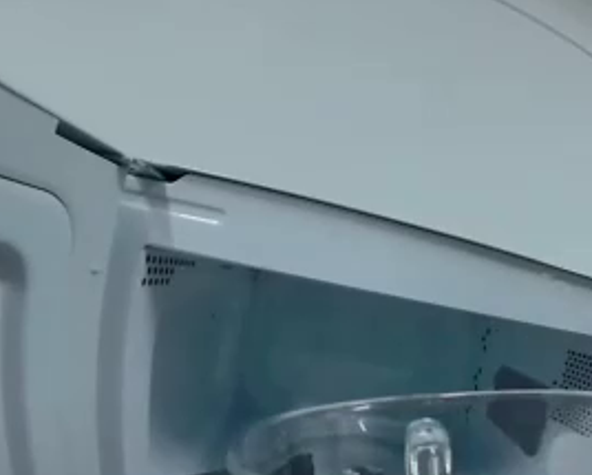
1. How far does the camera sit from the point at (495, 343)?
[A] 59 cm [B] 32 cm
B
2. does the camera sit more than 60 cm from the point at (191, 303)
[A] No [B] Yes
A
3. The point at (387, 347) vs the point at (520, 169): is the first one farther from the camera?
[A] No [B] Yes
A
4. Distance of the point at (495, 140) relative to the point at (504, 9)?
[A] 60 cm [B] 107 cm [C] 191 cm [D] 34 cm
A
